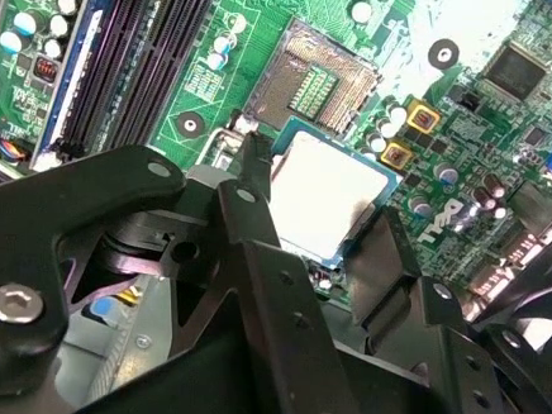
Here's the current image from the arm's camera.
Input: does the spot at (390,166) sit closer to the lens than the spot at (60,27) does
Options: Yes | No
Output: No
Input: does the spot at (181,142) sit closer to the lens than the spot at (229,186) does
Options: Yes | No
Output: No
Input: does the spot at (400,248) sit closer to the lens than the spot at (5,357) does
Options: Yes | No
Output: No
